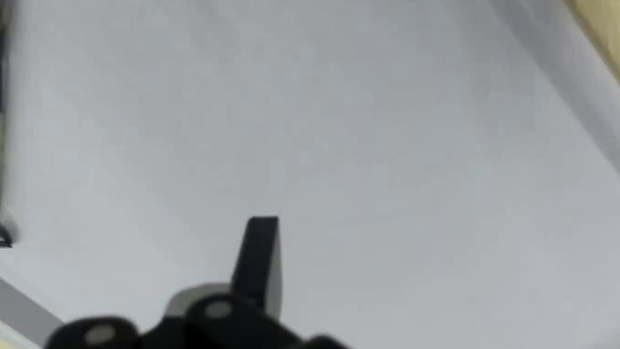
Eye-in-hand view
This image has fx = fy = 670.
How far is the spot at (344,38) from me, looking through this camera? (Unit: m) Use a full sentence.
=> The distance from the camera to the spot at (344,38) comes out to 0.220 m.
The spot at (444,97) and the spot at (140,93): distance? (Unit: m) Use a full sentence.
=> The Euclidean distance from the spot at (444,97) to the spot at (140,93) measures 0.110 m.
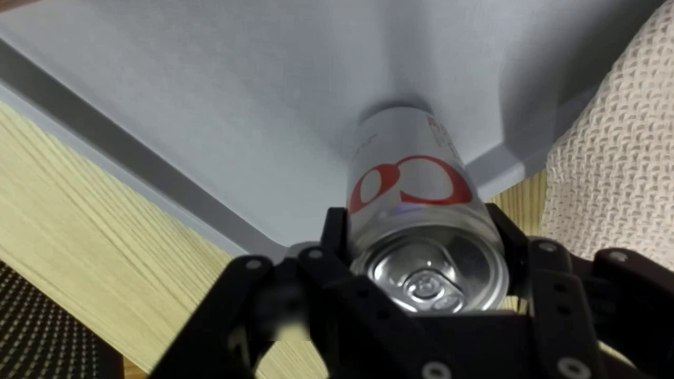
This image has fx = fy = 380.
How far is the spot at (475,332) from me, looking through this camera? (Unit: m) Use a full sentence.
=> The distance from the camera to the spot at (475,332) comes out to 0.088 m.
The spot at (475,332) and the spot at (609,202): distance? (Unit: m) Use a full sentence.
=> The Euclidean distance from the spot at (475,332) to the spot at (609,202) measures 0.124 m.
